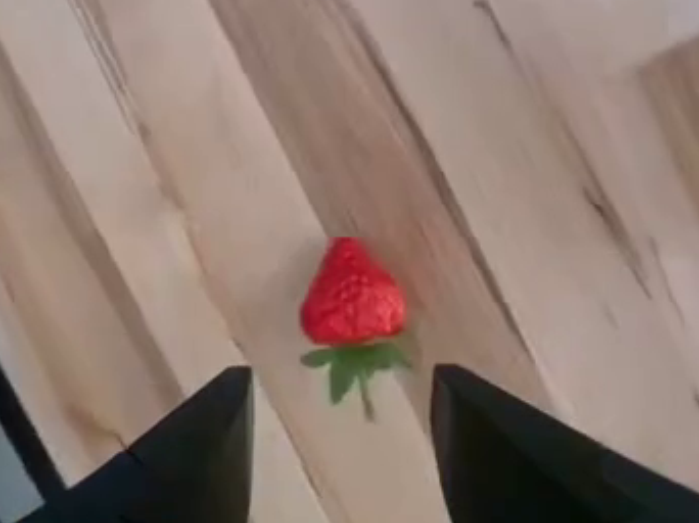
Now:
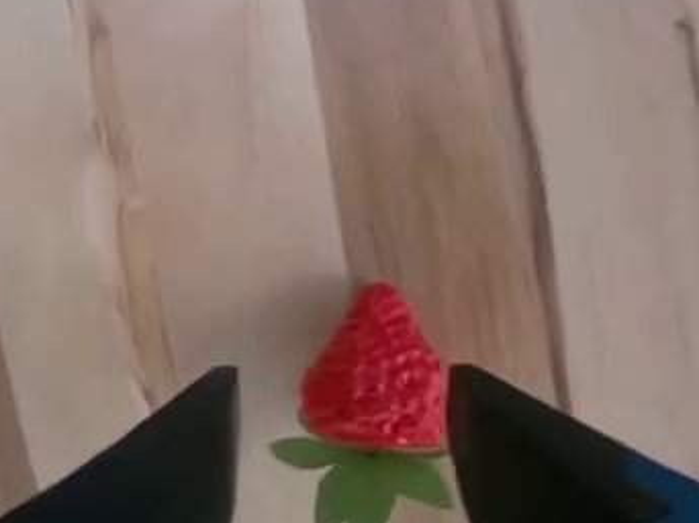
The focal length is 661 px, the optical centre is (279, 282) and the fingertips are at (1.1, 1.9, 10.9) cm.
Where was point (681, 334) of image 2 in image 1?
[558, 217]
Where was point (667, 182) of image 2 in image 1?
[508, 113]
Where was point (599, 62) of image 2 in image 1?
[433, 47]
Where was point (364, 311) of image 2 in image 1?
[334, 257]
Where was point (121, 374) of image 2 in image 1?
[220, 335]
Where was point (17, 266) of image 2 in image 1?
[147, 287]
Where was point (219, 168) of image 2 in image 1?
[234, 193]
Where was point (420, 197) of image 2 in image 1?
[353, 175]
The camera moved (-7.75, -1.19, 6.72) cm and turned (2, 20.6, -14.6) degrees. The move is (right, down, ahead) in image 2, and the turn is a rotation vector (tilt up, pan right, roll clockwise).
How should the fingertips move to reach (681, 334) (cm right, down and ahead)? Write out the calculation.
Match in image 1: (558, 217)
Lens distortion: small
Corrected for the turn = (558, 217) rotated by (-2, -20.6, 14.6) degrees = (311, 282)
Disparity in x = 311 - 681 = -370 px
Pixels from centre = 311 - 279 = 32 px
Depth = (focal length * move right - pixels from centre * move ahead) / disparity = (661 * (-7.75) - 32 * 6.72) / (-370) = (-5122.75 - 215.04) / (-370) = -5337.79 / (-370) = 14.4 cm
Right of the camera = (x - centre x) * depth / focal length = (681 - 279) * 14.4 / 661 = 8.8 cm
Down from the camera = (y - centre y) * depth / focal length = (334 - 282) * 14.4 / 661 = 1.1 cm
Offset = (right, down, depth) - fingertips = (8.8, 1.1, 14.4) - (1.1, 1.9, 10.9) = (7.7, -0.8, 3.5) cm
Between the fingers? no
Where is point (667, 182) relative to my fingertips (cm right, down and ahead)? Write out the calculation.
Match in image 1: (508, 113)
Lens distortion: small
Corrected for the turn = (508, 113) rotated by (-2, -20.6, 14.6) degrees = (293, 177)
Disparity in x = 293 - 667 = -374 px
Pixels from centre = 293 - 279 = 14 px
Depth = (focal length * move right - pixels from centre * move ahead) / disparity = (661 * (-7.75) - 14 * 6.72) / (-374) = (-5122.75 - 94.08) / (-374) = -5216.83 / (-374) = 13.9 cm
Right of the camera = (x - centre x) * depth / focal length = (667 - 279) * 13.9 / 661 = 8.2 cm
Down from the camera = (y - centre y) * depth / focal length = (182 - 282) * 13.9 / 661 = -2.1 cm
Offset = (right, down, depth) - fingertips = (8.2, -2.1, 13.9) - (1.1, 1.9, 10.9) = (7.1, -4.0, 3.0) cm
Between the fingers? no
